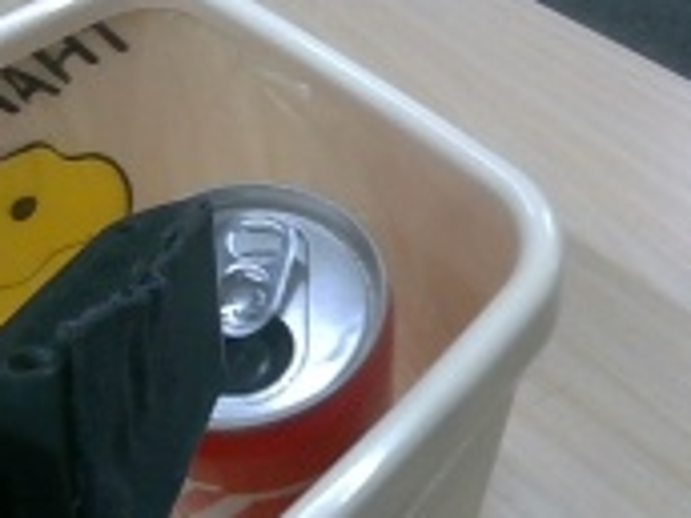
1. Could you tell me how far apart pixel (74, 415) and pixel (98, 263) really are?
About 2.0 cm
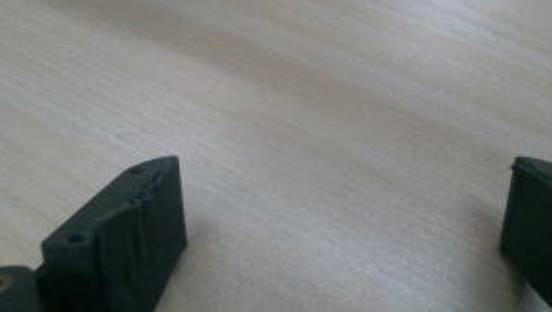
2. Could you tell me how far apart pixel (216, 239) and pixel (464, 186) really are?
About 6.7 cm
